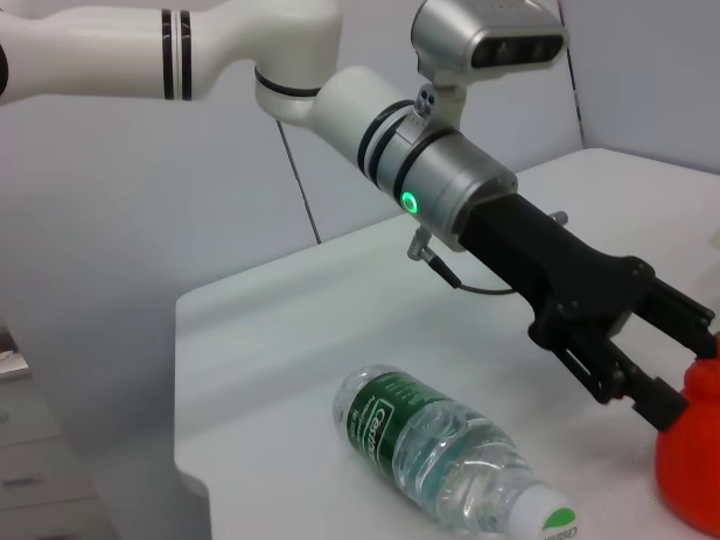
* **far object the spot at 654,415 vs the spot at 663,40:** The spot at 663,40.
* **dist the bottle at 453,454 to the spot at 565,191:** 567 mm.
